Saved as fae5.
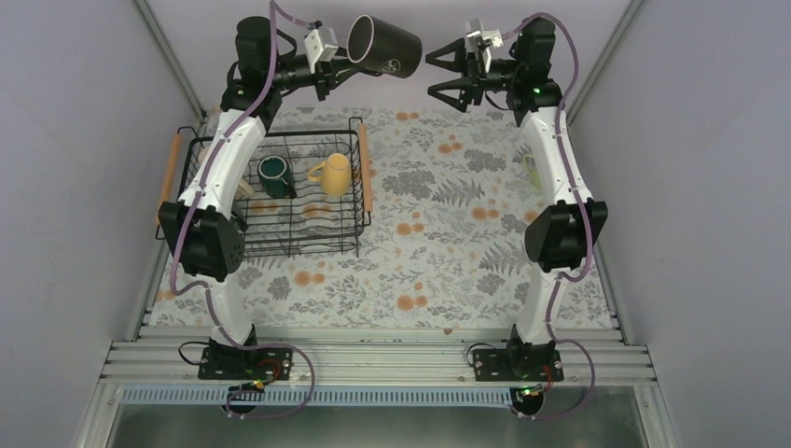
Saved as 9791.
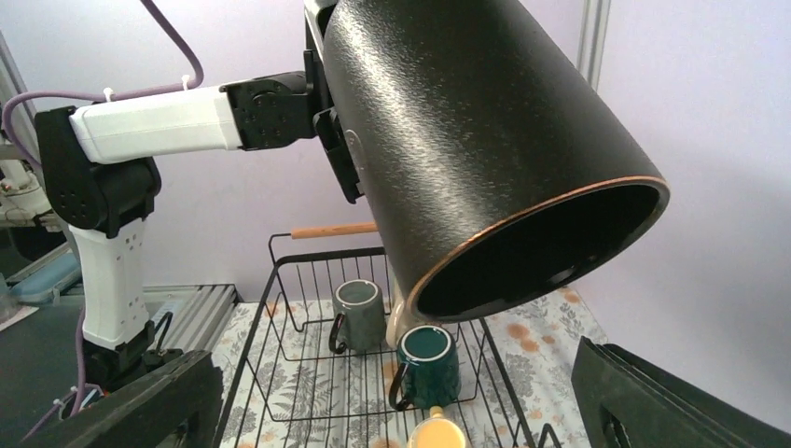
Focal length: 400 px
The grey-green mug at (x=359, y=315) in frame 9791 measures 8 centimeters across.
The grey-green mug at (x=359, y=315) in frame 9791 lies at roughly 65 centimeters from the camera.
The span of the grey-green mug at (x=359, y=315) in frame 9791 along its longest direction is 12 centimeters.
